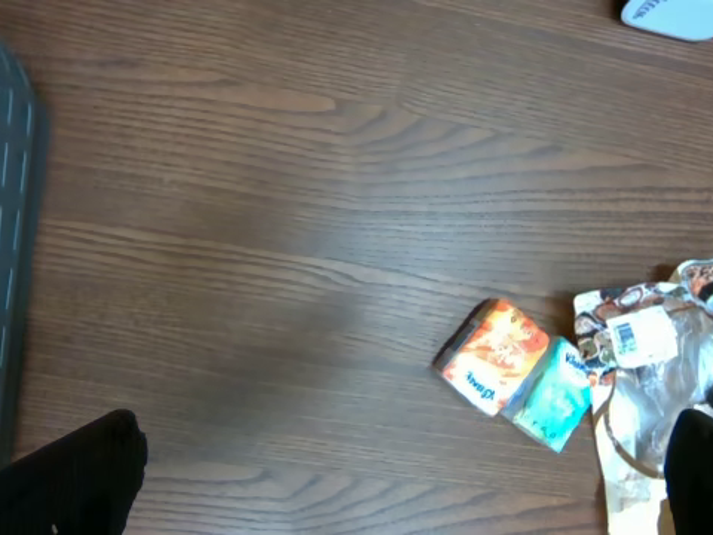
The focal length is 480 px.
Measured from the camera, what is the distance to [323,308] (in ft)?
1.209

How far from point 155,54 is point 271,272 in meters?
0.181

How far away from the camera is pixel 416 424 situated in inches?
14.71

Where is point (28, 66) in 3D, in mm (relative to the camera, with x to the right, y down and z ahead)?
(-233, -143, 353)

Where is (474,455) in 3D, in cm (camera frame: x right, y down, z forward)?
(9.4, 14.9, 37.7)

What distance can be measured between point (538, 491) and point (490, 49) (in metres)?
0.359

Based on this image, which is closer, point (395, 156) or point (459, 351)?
point (459, 351)

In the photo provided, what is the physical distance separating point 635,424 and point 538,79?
29.1cm

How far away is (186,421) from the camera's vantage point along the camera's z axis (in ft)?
1.181

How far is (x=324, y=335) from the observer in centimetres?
36.8

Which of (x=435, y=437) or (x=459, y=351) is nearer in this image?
(x=459, y=351)

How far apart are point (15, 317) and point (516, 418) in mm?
364

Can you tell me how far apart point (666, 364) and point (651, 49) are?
264 mm

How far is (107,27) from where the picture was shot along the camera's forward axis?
1.174ft

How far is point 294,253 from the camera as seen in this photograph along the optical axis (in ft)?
1.205

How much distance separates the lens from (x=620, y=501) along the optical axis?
385 mm

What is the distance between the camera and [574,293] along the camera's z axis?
15.19 inches

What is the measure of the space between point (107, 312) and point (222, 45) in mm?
214

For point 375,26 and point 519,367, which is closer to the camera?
point 519,367

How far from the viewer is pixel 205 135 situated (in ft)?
1.190

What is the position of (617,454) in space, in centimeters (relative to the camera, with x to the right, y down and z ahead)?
(21.5, 15.4, 38.4)
